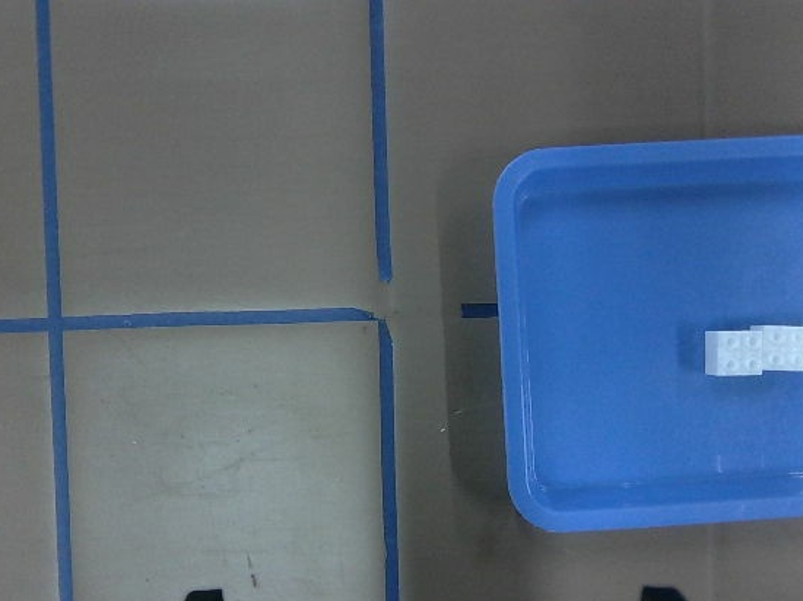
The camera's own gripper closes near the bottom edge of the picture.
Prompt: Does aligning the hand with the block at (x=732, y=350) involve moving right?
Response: Yes

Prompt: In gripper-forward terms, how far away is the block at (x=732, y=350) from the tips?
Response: Roughly 12.9 in.

